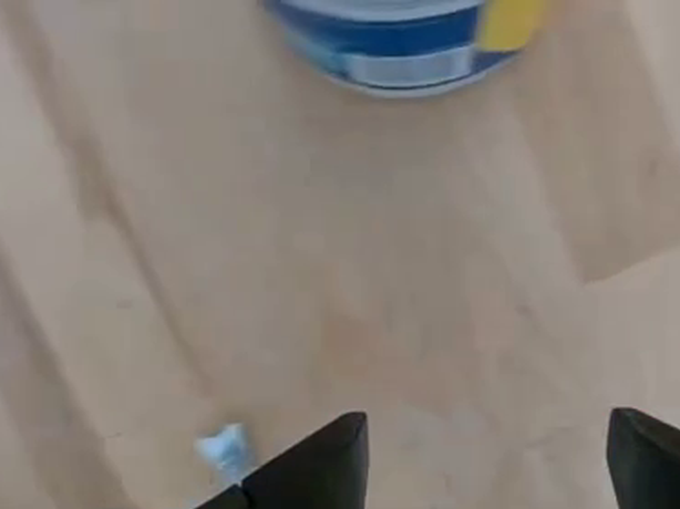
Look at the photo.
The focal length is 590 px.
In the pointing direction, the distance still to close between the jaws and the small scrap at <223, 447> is 9.2 centimetres.
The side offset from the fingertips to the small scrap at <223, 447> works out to 8.6 centimetres left.
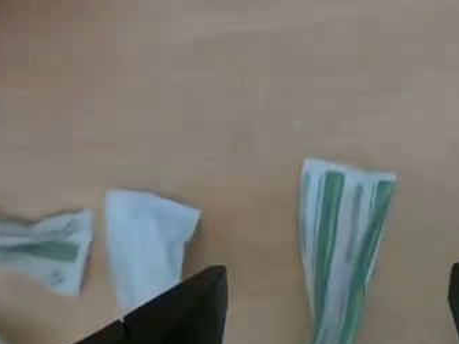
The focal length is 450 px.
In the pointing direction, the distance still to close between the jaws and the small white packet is 5.1 centimetres.
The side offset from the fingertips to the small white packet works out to 6.5 centimetres left.
